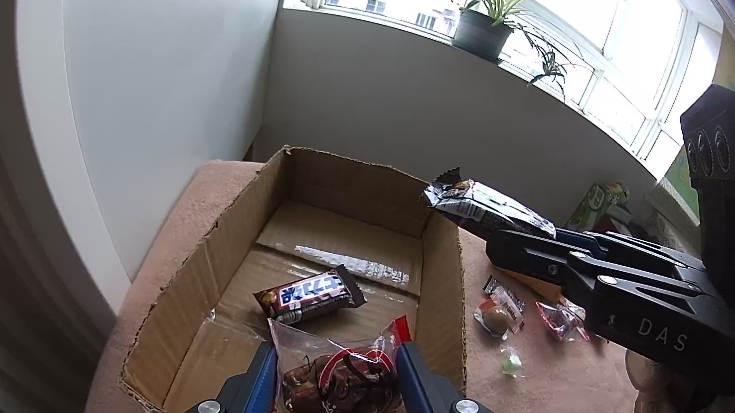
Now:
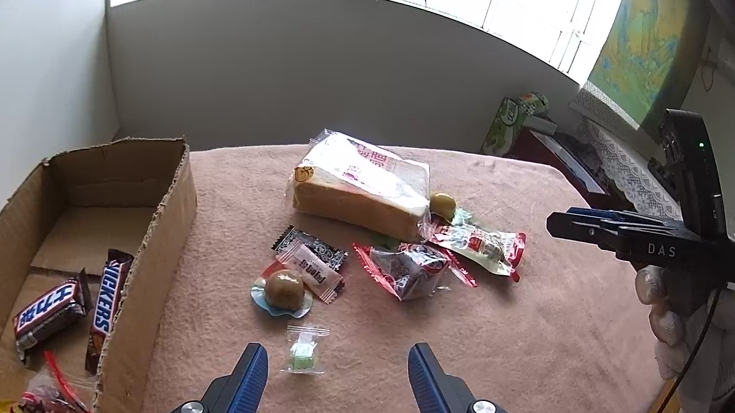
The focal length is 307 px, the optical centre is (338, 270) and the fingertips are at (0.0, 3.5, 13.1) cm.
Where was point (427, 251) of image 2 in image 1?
[570, 312]
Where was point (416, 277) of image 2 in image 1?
[567, 327]
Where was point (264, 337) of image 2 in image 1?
[485, 349]
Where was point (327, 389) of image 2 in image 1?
[520, 388]
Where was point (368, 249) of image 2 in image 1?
[539, 303]
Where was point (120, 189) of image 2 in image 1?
[357, 203]
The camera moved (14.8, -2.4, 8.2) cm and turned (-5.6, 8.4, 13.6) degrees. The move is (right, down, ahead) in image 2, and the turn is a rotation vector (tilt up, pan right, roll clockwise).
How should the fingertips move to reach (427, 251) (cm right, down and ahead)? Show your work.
Match in image 1: (570, 312)
Lens distortion: too large to triangulate
Depth by eye ~ 21.4 cm
Right of the camera ~ 6.4 cm
Down from the camera ~ -1.4 cm
Offset = (right, down, depth) - fingertips = (6.4, -1.4, 21.4) - (0.0, 3.5, 13.1) = (6.4, -4.9, 8.3) cm
Is that point where the fingertips would close? no
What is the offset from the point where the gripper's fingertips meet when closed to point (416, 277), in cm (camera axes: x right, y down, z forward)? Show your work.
Match in image 1: (567, 327)
Lens distortion: too large to triangulate
Depth by eye ~ 19.6 cm
Right of the camera = (x - centre x) * depth / focal length = (416 - 338) * 19.6 / 307 = 5.0 cm
Down from the camera = (y - centre y) * depth / focal length = (277 - 270) * 19.6 / 307 = 0.4 cm
Offset = (right, down, depth) - fingertips = (5.0, 0.4, 19.6) - (0.0, 3.5, 13.1) = (5.0, -3.1, 6.5) cm
Is that point where the fingertips would close? no
